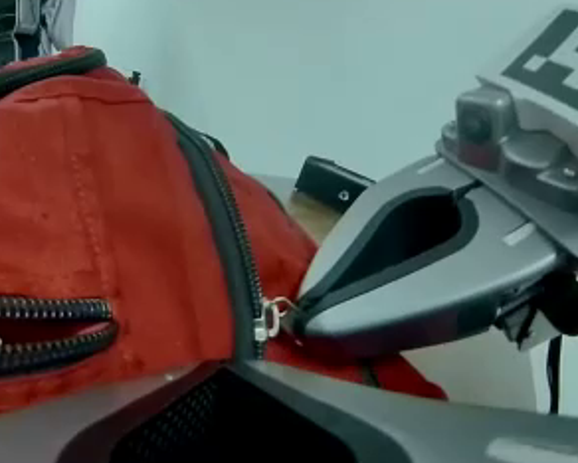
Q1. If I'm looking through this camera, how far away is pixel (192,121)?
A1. I'd estimate 123.7 centimeters.

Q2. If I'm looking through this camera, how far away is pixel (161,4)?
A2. I'd estimate 133.1 centimeters.

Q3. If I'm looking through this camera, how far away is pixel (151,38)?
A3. I'd estimate 140.0 centimeters.

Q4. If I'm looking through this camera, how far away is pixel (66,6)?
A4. I'd estimate 95.6 centimeters.

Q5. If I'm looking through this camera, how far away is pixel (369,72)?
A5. I'd estimate 80.7 centimeters.

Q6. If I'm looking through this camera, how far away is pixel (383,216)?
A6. I'd estimate 14.3 centimeters.

